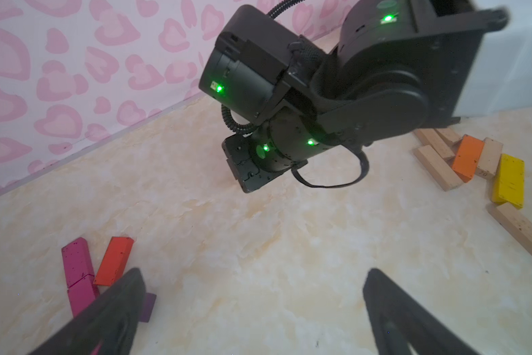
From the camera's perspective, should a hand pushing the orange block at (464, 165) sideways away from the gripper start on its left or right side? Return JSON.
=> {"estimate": "left"}
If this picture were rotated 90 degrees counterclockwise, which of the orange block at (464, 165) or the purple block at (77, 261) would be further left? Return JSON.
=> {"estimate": "the orange block"}
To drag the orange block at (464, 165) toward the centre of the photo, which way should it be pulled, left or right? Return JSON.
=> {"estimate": "left"}
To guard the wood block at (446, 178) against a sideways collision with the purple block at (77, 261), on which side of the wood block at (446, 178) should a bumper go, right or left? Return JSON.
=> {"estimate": "left"}
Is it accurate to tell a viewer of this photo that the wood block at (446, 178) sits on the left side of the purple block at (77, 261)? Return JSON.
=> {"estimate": "no"}
